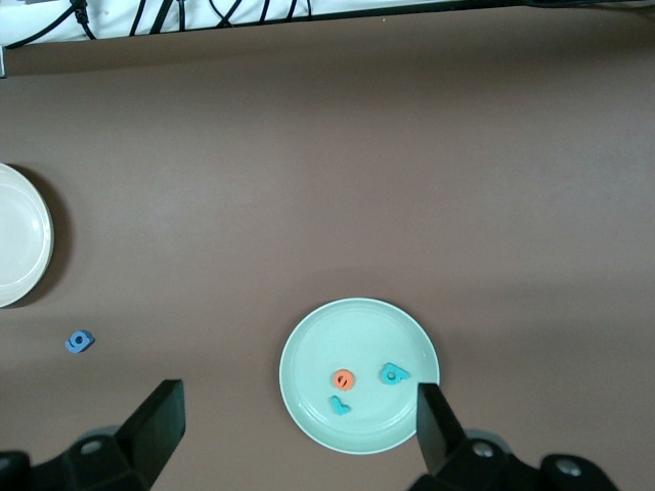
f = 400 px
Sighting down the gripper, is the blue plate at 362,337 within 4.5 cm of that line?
No

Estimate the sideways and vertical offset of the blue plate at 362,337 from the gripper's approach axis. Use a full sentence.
The sideways and vertical offset from the gripper's axis to the blue plate at 362,337 is 0.056 m to the right and 0.094 m down.

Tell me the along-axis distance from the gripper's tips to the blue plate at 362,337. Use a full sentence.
The forward offset of the blue plate at 362,337 from the gripper's fingertips along the gripper's axis is 0.333 m.

